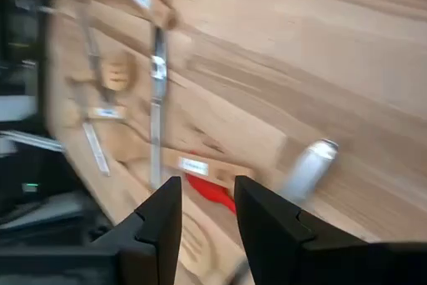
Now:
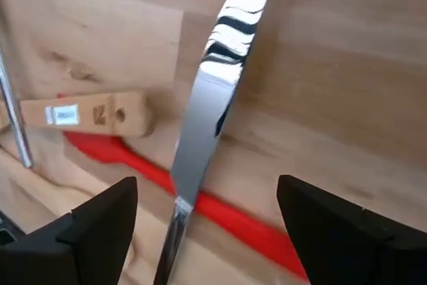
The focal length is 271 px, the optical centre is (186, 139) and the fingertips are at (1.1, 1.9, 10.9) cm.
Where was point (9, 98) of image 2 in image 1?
[158, 144]
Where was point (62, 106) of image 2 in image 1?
[195, 160]
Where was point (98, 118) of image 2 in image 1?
[219, 176]
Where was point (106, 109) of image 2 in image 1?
[226, 172]
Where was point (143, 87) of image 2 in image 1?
[253, 167]
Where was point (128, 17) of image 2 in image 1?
[253, 126]
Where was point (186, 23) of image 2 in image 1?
[288, 142]
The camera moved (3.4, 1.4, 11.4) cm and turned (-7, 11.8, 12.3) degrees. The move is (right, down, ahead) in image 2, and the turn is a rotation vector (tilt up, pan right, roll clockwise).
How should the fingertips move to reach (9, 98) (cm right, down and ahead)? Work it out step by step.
In image 1: (158, 144)
Lens distortion: small
Corrected for the turn = (158, 144) rotated by (7, -11.8, -12.3) degrees = (98, 123)
Shift in x = 98 − 9 = 89 px
Pixels from centre = 98 − 186 = -88 px
Depth = (focal length × move right − pixels from centre × move ahead) ÷ shift = (271 × 3.4 − (-88) × 11.4) ÷ 89 = (921.4 − (-1003.2)) ÷ 89 = 1924.6 ÷ 89 = 21.6 cm
Right of the camera ≈ -14.3 cm
Down from the camera ≈ -3.3 cm
Offset = (right, down, depth) − fingertips = (-14.3, -3.3, 21.6) − (1.1, 1.9, 10.9) = (-15.4, -5.2, 10.7) cm
If I closed now, would that point be between the fingertips? no
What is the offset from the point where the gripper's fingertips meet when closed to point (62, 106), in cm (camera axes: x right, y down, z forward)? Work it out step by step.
In image 1: (195, 160)
Lens distortion: small
Corrected for the turn = (195, 160) rotated by (7, -11.8, -12.3) degrees = (140, 131)
Shift in x = 140 − 62 = 78 px
Pixels from centre = 140 − 186 = -46 px
Depth = (focal length × move right − pixels from centre × move ahead) ÷ shift = (271 × 3.4 − (-46) × 11.4) ÷ 78 = (921.4 − (-524.4)) ÷ 78 = 1445.8 ÷ 78 = 18.5 cm
Right of the camera = (x − centre x) × depth ÷ focal length = (62 − 186) × 18.5 ÷ 271 = -8.5 cm
Down from the camera = (y − centre y) × depth ÷ focal length = (106 − 139) × 18.5 ÷ 271 = -2.3 cm
Offset = (right, down, depth) − fingertips = (-8.5, -2.3, 18.5) − (1.1, 1.9, 10.9) = (-9.6, -4.2, 7.6) cm
If I closed now, would that point be between the fingertips? no
